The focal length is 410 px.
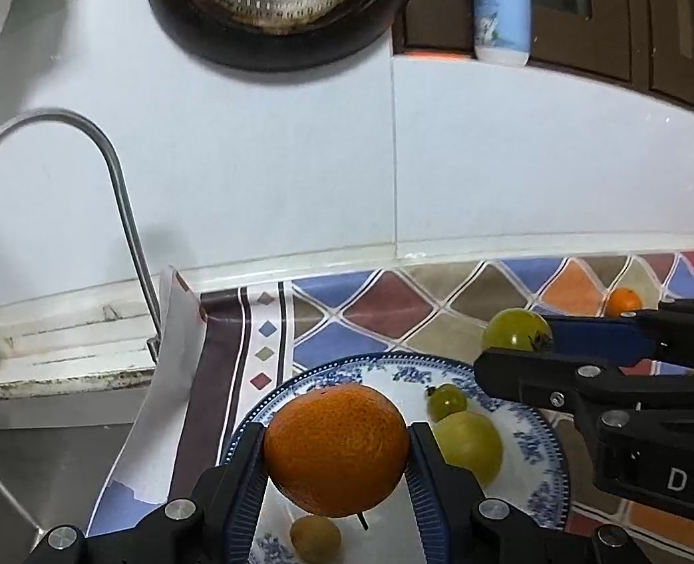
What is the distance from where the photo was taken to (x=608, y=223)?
1.455 feet

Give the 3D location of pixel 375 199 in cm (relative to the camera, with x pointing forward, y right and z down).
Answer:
(39.2, 2.8, -8.0)

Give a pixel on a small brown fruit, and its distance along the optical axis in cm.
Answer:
[315, 537], 17.8 cm

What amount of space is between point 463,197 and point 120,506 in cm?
40.5

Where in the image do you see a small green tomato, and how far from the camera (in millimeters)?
(446, 401), 262 millimeters

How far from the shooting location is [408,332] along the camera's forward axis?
377 mm

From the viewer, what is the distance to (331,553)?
6.92 inches

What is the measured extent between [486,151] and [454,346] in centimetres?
19.8

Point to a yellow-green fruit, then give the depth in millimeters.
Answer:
(470, 447), 201 millimeters

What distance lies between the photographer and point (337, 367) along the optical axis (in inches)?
12.44

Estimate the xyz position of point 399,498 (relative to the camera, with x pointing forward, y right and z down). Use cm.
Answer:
(21.6, 3.2, 12.7)

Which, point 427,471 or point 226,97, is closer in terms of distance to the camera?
point 427,471

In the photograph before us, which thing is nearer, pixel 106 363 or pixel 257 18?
pixel 257 18

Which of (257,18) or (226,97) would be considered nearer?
(257,18)

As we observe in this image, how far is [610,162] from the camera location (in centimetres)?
40.5

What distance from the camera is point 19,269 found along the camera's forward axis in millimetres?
350

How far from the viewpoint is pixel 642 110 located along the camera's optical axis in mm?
377

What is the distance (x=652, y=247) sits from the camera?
0.453 m

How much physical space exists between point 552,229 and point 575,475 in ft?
0.988

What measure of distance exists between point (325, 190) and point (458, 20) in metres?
0.253
